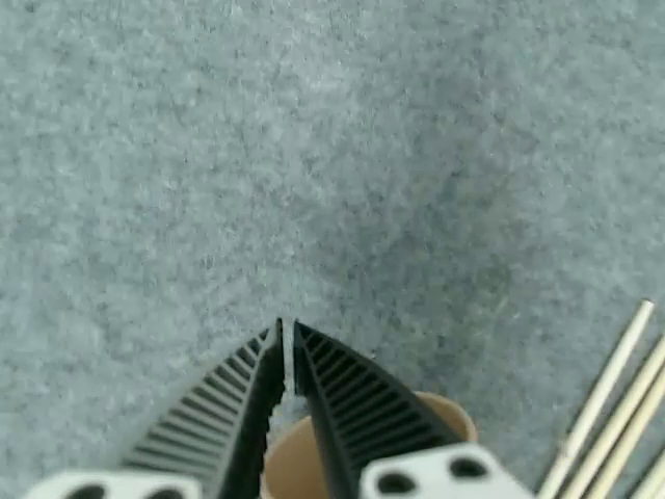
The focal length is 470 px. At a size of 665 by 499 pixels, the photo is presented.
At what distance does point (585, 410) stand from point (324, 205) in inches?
5.56

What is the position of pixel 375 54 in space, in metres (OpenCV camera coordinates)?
(0.019, -0.081, 0.193)

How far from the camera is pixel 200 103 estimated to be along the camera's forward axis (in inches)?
7.21

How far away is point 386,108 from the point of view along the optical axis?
193 millimetres

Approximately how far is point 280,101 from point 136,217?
0.072 meters

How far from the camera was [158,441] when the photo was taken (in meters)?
0.082

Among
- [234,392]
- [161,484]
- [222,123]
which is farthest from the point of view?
[222,123]

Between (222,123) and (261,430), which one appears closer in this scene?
(261,430)

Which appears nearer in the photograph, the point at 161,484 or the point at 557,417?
the point at 161,484

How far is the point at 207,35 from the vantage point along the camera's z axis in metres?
0.185

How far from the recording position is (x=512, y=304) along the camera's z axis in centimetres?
19.7

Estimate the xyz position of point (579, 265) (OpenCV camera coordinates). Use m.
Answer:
(0.106, 0.006, 0.201)

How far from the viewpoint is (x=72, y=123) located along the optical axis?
0.577 feet

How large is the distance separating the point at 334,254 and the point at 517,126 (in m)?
0.096

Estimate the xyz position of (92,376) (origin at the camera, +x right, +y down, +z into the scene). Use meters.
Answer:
(-0.088, 0.047, 0.175)

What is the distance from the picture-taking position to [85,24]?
0.178 metres

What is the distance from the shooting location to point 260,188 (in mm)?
185

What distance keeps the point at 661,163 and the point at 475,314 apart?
0.108 metres

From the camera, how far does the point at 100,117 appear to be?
0.177 meters

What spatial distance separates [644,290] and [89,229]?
23.0 cm

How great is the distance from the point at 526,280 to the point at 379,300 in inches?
2.50

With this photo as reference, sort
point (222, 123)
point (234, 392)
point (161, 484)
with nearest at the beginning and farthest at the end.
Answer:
point (161, 484)
point (234, 392)
point (222, 123)

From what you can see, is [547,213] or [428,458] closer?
[428,458]
